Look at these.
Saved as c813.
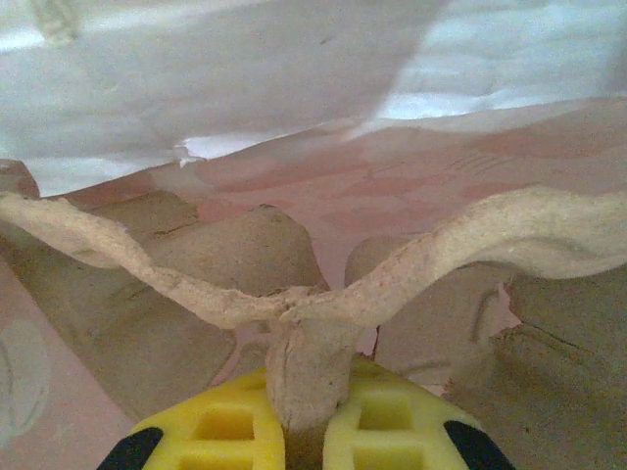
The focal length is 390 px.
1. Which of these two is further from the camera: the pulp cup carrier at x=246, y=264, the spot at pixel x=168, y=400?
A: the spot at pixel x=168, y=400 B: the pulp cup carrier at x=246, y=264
A
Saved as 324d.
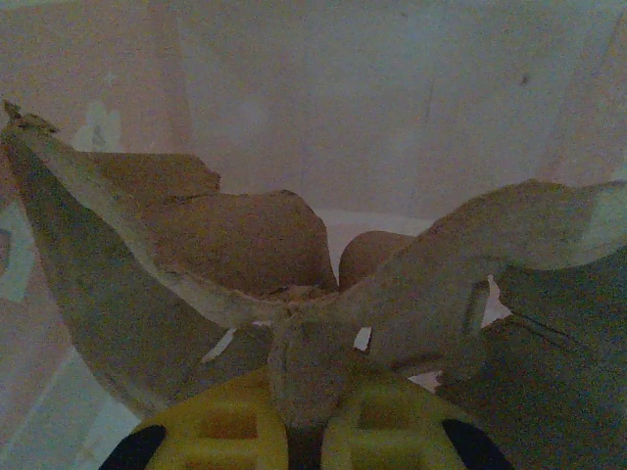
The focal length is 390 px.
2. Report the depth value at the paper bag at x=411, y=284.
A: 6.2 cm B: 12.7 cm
A
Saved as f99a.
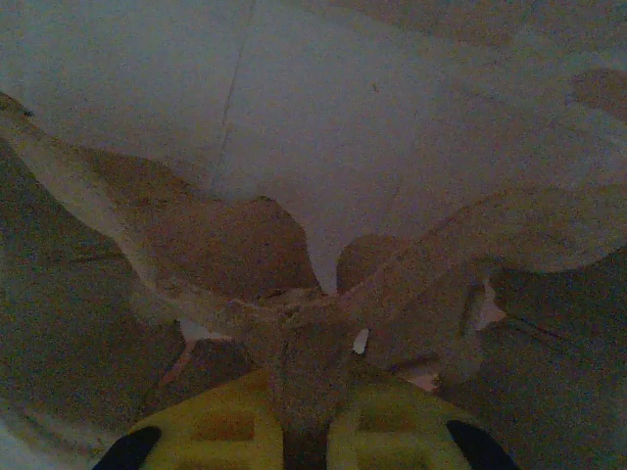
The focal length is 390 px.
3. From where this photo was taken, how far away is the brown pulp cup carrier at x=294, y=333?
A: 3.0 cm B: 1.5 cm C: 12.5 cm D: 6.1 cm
D
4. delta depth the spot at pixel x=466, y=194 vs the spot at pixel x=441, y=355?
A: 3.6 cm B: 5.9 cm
B
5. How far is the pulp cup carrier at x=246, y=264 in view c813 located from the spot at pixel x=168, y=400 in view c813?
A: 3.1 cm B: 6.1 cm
B
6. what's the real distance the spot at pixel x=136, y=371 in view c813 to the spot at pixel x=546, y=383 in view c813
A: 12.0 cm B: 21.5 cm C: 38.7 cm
A
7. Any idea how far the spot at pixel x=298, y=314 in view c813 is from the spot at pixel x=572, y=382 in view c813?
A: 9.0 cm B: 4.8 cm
A
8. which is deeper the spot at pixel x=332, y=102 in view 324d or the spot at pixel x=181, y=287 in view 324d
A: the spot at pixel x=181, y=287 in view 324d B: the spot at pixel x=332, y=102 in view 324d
B
